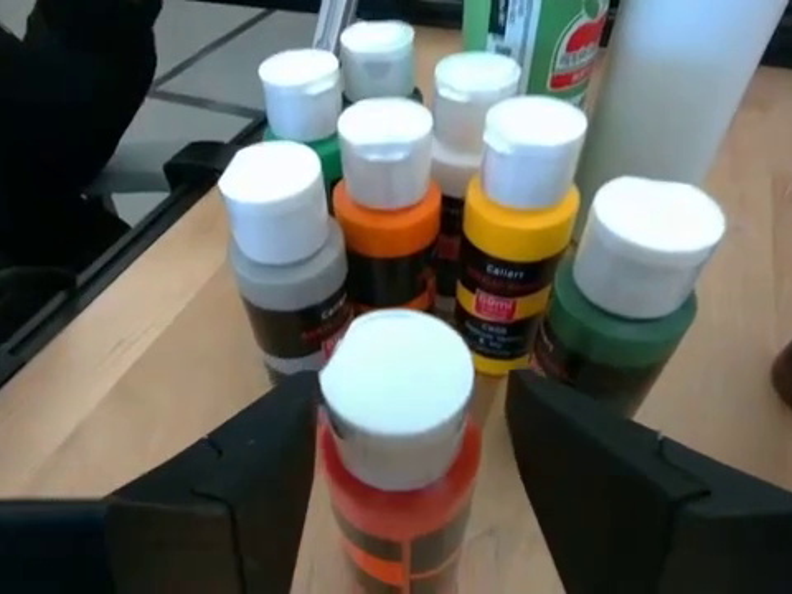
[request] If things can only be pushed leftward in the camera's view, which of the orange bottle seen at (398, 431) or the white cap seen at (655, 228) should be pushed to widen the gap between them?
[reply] The orange bottle.
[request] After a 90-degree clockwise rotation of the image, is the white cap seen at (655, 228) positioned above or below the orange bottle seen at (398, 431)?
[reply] Below.
